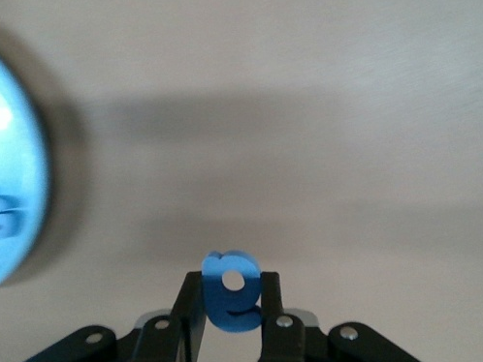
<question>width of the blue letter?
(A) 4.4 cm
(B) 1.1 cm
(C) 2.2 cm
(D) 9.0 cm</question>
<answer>(C) 2.2 cm</answer>
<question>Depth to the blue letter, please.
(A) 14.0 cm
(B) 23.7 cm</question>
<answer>(A) 14.0 cm</answer>
